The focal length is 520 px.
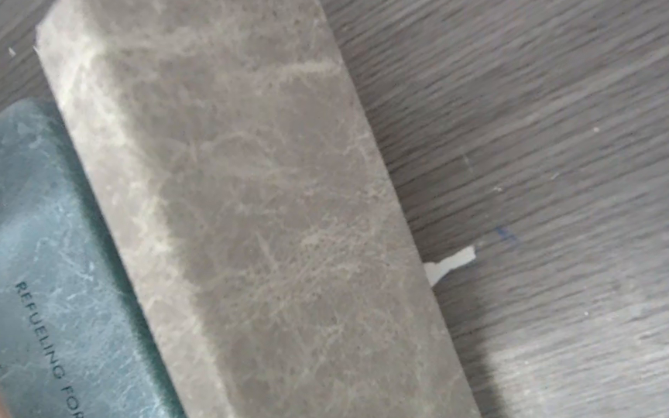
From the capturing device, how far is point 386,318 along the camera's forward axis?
0.122 metres

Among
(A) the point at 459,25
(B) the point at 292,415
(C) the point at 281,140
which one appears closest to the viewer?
(B) the point at 292,415

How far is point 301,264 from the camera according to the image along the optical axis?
10.7 cm

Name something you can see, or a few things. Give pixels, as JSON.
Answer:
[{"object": "glasses case", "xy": [282, 257]}]

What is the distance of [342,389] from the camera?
0.104m

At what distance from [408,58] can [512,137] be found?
0.035 m

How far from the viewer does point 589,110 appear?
136mm

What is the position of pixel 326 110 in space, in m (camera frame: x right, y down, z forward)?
(-0.003, -0.022, 0.129)

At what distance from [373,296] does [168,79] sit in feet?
0.204

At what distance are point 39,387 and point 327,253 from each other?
0.368 ft

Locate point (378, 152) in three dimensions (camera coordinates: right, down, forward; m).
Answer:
(0.011, -0.014, 0.140)

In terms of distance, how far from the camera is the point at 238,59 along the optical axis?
0.367 feet

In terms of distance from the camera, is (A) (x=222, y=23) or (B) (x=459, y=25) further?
(B) (x=459, y=25)

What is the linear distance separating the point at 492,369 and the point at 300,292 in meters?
0.077

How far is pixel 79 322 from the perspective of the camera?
151mm

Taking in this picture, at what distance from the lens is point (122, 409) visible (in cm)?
15.1

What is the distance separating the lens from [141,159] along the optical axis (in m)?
0.090
